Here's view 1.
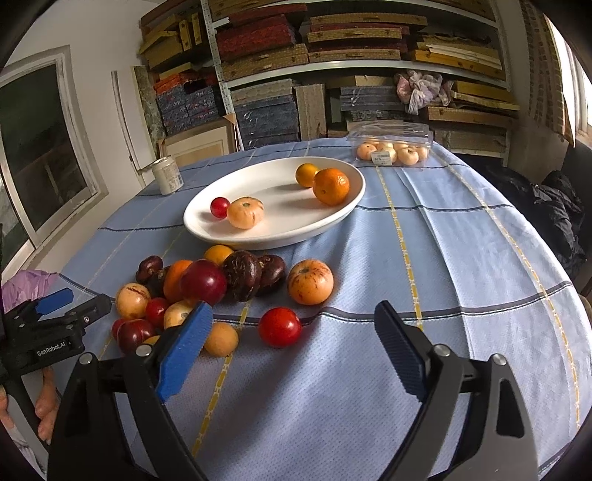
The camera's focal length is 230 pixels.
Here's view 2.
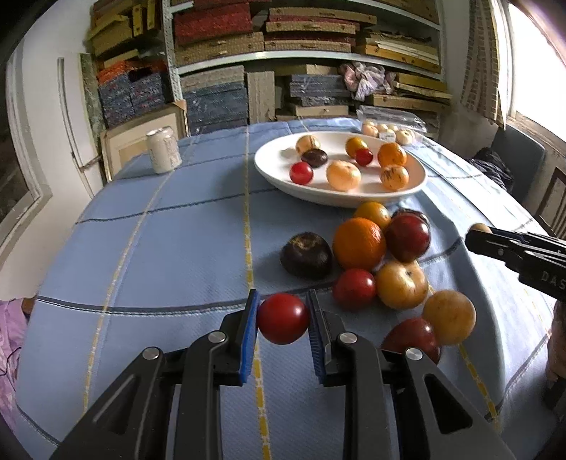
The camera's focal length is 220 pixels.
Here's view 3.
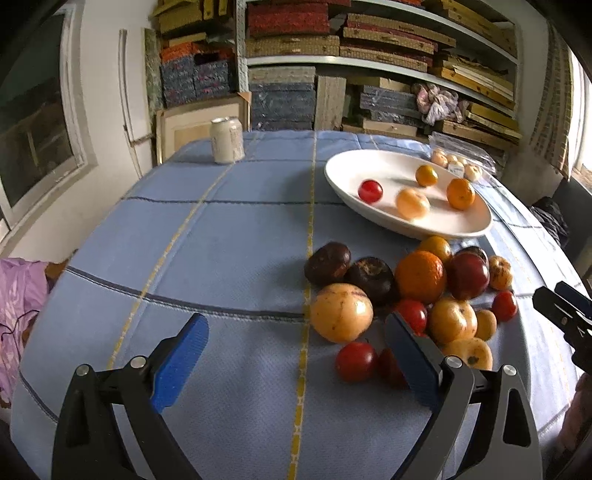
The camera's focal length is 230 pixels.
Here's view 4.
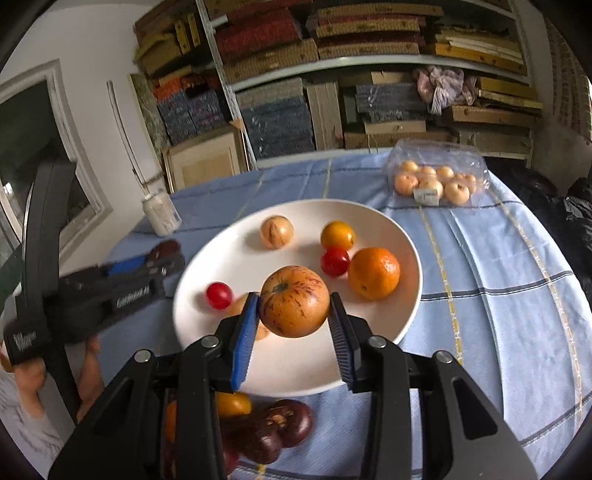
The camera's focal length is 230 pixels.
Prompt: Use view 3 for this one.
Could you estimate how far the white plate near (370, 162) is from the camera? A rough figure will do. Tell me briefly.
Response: Around 37 centimeters.

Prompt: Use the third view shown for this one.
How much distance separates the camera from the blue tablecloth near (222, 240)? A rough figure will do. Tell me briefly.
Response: 24 centimeters, roughly.

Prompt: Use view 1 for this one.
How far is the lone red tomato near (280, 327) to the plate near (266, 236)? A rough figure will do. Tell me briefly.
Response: Around 9 centimeters.

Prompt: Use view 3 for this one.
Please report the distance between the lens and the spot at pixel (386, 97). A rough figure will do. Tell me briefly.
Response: Close to 105 centimeters.

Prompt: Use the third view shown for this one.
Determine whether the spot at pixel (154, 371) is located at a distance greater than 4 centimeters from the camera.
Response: yes

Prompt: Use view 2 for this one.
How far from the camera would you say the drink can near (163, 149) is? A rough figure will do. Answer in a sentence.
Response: I'd estimate 37 centimeters.

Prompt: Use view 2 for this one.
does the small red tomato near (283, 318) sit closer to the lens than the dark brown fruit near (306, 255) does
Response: yes

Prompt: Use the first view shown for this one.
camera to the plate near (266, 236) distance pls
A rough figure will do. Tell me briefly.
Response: Somewhere near 21 centimeters.

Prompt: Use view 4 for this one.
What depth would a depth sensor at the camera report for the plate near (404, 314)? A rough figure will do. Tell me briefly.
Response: Somewhere near 16 centimeters.

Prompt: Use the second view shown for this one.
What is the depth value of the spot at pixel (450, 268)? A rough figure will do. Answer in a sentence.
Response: I'd say 18 centimeters.

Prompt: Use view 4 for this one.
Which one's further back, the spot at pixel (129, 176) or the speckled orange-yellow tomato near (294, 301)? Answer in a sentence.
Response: The spot at pixel (129, 176) is deeper.

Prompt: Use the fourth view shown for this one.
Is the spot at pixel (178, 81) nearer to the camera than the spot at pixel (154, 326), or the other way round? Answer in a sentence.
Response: The spot at pixel (154, 326) is the nearer one.

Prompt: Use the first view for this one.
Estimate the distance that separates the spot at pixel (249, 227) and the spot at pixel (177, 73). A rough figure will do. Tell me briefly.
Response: 174 centimeters or so.

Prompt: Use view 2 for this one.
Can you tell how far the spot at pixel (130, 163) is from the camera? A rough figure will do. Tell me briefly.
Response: About 48 centimeters from the camera.

